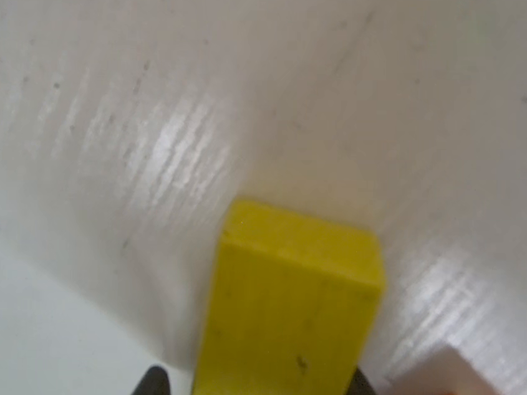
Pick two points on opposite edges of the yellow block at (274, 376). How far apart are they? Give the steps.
Actual size ~ 2.8 cm
Opposite edges: (197, 362), (346, 389)
Size in the image = sqrt((346 - 197)**2 + (389 - 362)**2) = 151 px
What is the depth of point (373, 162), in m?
0.074
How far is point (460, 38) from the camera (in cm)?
6.4
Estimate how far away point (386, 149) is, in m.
0.072
